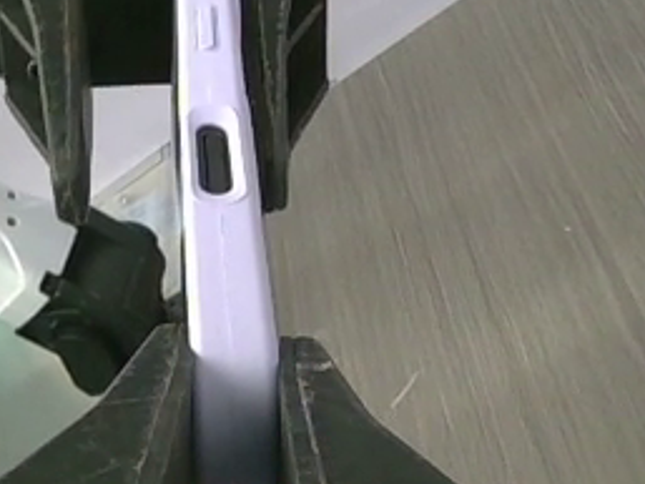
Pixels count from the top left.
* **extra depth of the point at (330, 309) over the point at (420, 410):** 3.8 inches.
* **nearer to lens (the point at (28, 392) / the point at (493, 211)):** The point at (493, 211).
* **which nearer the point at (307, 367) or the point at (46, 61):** The point at (307, 367).
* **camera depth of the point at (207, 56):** 7.1 inches.
